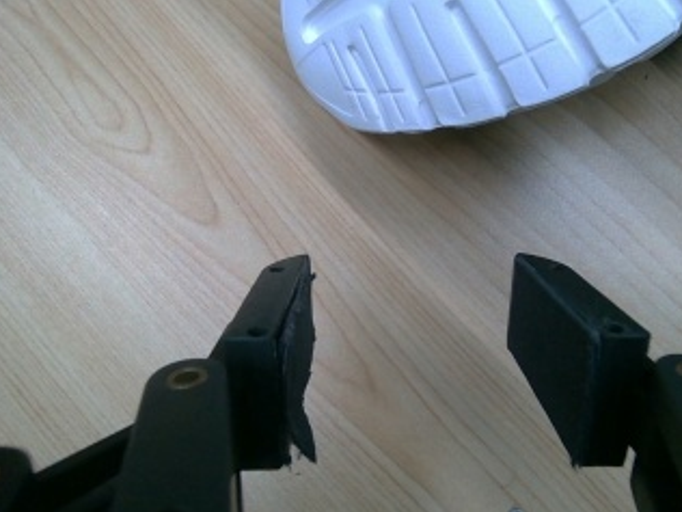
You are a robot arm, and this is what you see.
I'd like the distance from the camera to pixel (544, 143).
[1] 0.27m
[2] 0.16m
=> [2] 0.16m
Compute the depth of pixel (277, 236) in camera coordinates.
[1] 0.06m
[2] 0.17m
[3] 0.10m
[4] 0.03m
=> [2] 0.17m
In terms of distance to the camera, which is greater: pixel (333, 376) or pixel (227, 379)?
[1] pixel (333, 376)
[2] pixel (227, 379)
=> [1] pixel (333, 376)
